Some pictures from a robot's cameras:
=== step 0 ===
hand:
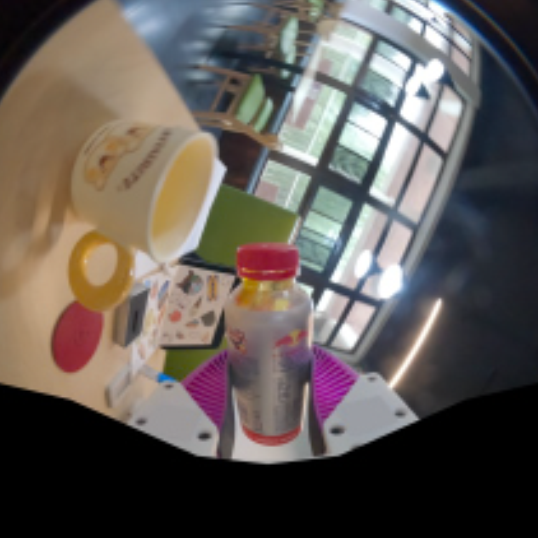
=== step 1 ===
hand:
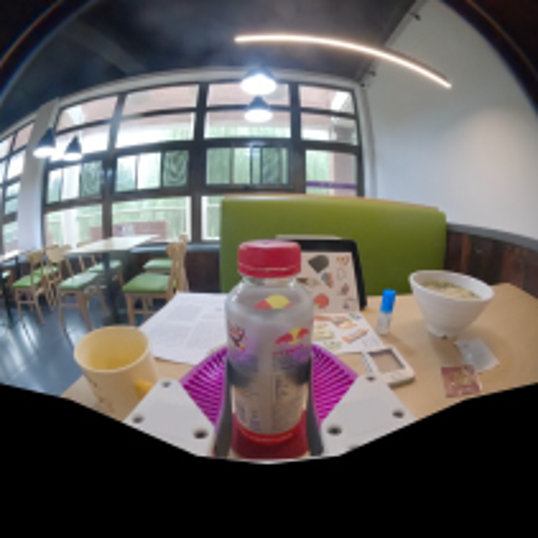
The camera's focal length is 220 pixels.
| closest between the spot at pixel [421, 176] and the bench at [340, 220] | The bench at [340, 220]. |
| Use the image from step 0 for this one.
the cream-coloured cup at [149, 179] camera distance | 0.1 m. |
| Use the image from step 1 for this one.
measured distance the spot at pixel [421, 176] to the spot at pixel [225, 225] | 1.7 m. |
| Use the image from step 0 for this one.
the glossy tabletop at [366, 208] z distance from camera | 2.8 m. |
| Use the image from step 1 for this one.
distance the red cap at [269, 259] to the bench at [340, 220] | 1.0 m. |
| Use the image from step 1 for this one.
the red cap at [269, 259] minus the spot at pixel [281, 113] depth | -2.4 m. |
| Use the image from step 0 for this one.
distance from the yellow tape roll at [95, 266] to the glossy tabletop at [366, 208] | 3.1 m. |
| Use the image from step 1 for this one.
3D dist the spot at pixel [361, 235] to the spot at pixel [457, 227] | 0.7 m. |
